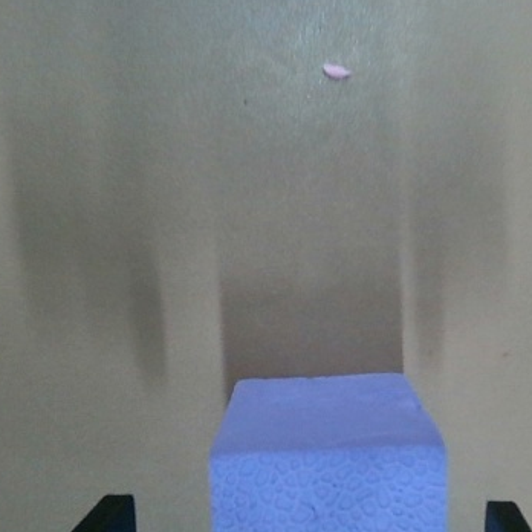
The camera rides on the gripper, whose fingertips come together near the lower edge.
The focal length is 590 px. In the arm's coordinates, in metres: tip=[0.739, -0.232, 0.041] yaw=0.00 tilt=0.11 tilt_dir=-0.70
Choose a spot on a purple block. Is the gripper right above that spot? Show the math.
Purple block: pixel (329, 467)
Where the gripper would land: (311, 530)
Error right in the picture ≈ 0.005 m
Error up in the picture ≈ 0.025 m
Picture right, in the arm's axes = (cos(yaw), sin(yaw)) = (cos(0.00), sin(0.00)) = (1.000, 0.000)
Picture up, in the arm's axes = (-sin(yaw), cos(yaw)) = (0.000, 1.000)
Move = error right × picture right + error up × picture up = 0.005 × (1.000, 0.000) + 0.025 × (0.000, 1.000) = (0.005, 0.025) m
Goal = tip + move = (0.739, -0.232) + (0.005, 0.025) = (0.744, -0.207) m
Distance to move = √(0.005² + 0.025²) = 0.025 m
Lined up (within 0.02 m)? 0.025 ≥ 0.02, so no
